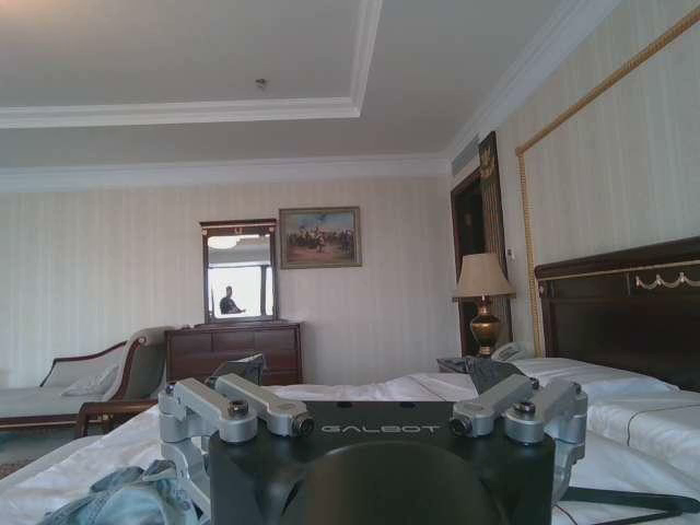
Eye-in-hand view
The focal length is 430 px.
viewer distance to the point at (x=179, y=324): 4.1 metres.
viewer distance to the point at (x=607, y=207): 2.0 metres.
viewer distance to the point at (x=384, y=261): 4.3 metres.
viewer distance to the point at (x=107, y=121): 3.2 metres.
